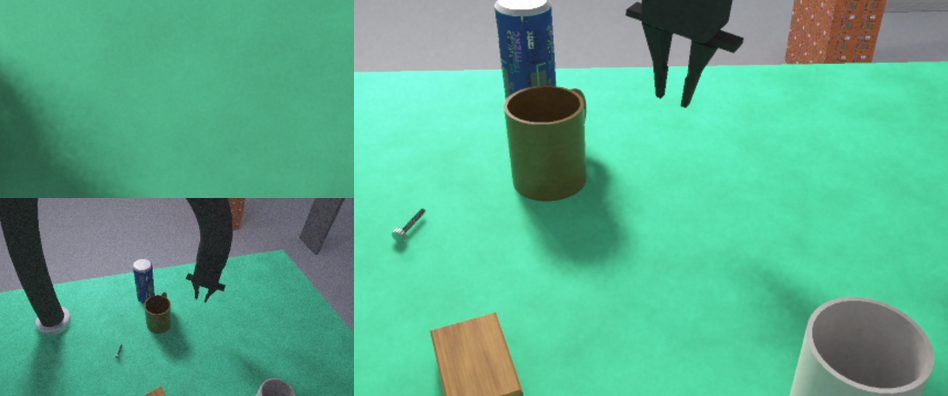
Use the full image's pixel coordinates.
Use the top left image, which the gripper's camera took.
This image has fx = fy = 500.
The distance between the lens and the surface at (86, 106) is 21.3 cm.
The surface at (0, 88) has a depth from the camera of 20.8 cm.
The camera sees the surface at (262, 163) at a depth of 22.7 cm.
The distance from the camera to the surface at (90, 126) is 21.7 cm.
